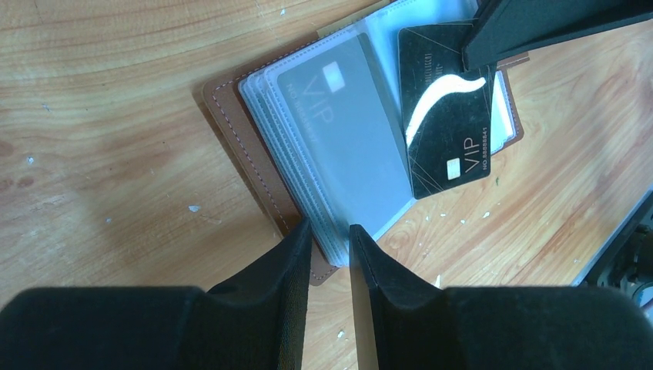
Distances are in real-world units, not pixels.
Q: How much distance lies between point (480, 269) and point (557, 352), point to point? Roughly is fine. Write numbers in words.
A: Two hundred thirty millimetres.
Q: How much distance lies between point (443, 182) and point (199, 274), point to point? Roughly is fine. Write numbers in words.
A: One hundred twenty-nine millimetres.
Q: How much distance lies between point (583, 105) and point (503, 87), point to point? Roughly is fine. Write numbers in words.
A: One hundred sixty-nine millimetres.
Q: Which of these is closer to the viewer: point (443, 182) or point (136, 223)?
A: Point (136, 223).
